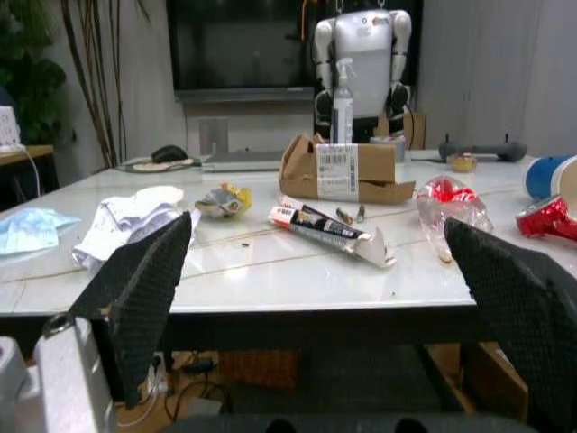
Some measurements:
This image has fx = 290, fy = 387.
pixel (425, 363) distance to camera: 49.2 in.
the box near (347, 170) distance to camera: 20.7 in.
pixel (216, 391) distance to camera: 49.6 in.
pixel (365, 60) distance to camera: 41.3 in.
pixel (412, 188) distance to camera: 20.3 in.
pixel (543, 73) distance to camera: 41.1 in.
